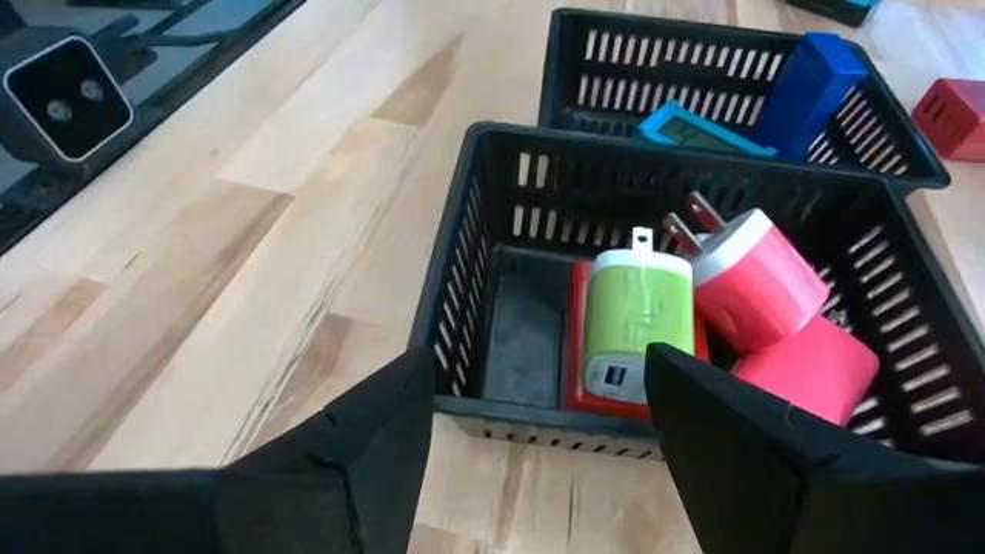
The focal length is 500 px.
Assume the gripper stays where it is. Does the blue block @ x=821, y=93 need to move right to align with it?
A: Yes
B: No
B
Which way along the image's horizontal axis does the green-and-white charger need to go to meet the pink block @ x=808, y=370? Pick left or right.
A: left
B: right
B
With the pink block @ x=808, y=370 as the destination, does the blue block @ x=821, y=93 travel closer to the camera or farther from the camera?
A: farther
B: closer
B
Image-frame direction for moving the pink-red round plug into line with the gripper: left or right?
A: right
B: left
B
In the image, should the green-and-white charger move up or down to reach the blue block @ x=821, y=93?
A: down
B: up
B
